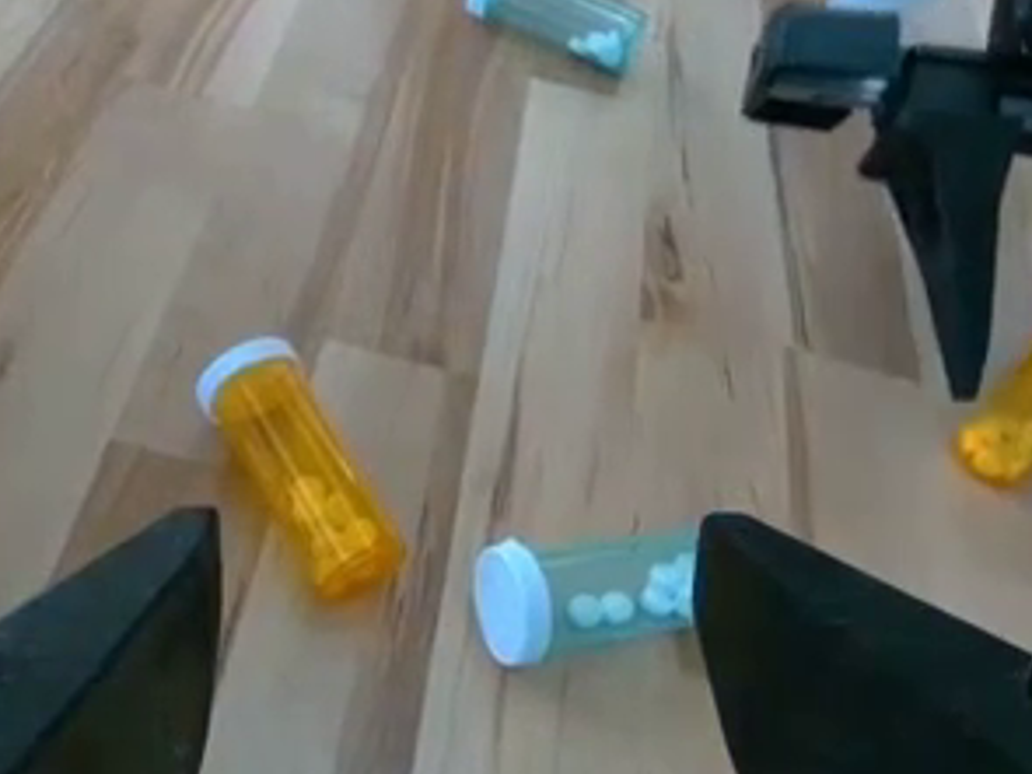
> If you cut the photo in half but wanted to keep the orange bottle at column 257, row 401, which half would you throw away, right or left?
right
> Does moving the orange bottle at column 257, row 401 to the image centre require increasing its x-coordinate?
yes
